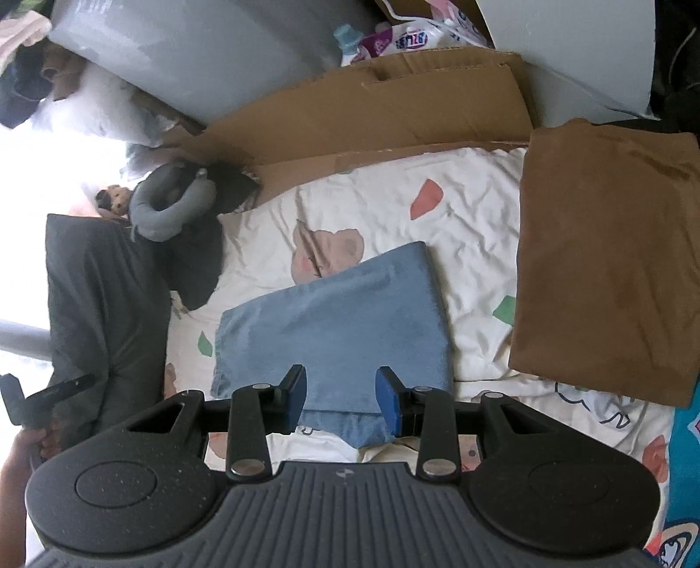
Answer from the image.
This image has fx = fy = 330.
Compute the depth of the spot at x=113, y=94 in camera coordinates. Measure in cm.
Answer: 52.1 cm.
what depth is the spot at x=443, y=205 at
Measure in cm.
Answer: 52.1 cm.
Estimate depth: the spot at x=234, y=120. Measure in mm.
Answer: 649 mm.
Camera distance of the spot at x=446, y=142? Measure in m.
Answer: Its depth is about 0.539 m.
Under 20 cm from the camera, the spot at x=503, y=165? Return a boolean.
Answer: False
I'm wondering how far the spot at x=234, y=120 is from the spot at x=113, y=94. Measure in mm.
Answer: Roughly 358 mm in a straight line.
